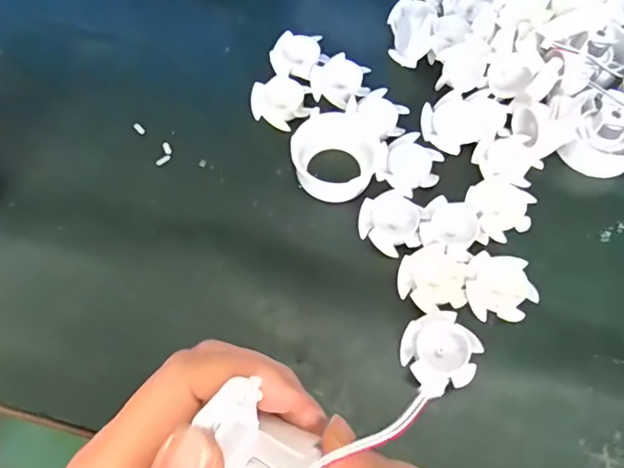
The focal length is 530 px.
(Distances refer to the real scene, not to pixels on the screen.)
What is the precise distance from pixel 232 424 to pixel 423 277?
0.167 m

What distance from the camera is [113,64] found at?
38.6 cm

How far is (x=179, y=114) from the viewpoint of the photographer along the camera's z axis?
36.3cm

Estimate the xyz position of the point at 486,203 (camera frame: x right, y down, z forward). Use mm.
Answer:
(109, -19, 329)

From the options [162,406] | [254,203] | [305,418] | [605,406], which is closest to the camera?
[162,406]

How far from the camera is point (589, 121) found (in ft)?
1.133

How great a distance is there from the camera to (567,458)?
26.6 centimetres

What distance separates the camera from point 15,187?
0.325 m

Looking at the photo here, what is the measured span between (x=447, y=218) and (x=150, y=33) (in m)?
0.265

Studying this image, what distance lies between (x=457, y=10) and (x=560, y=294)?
0.222 m

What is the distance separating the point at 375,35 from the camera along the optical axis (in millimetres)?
395

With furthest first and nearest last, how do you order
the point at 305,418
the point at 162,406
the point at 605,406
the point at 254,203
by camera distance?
the point at 254,203 → the point at 605,406 → the point at 305,418 → the point at 162,406

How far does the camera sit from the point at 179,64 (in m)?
0.384

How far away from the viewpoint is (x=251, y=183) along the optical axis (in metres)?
0.339

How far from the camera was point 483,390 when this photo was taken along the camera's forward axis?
28.2 cm

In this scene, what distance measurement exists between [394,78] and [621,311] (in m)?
0.205

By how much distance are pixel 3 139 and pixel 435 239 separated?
0.281 meters

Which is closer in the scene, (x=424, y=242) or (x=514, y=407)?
(x=514, y=407)

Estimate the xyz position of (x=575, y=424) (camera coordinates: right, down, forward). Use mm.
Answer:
(137, 99, 273)

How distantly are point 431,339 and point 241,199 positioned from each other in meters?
0.143

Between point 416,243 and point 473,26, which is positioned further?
point 473,26

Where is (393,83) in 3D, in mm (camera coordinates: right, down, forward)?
(57, -105, 365)

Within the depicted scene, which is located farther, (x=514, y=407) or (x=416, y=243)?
(x=416, y=243)
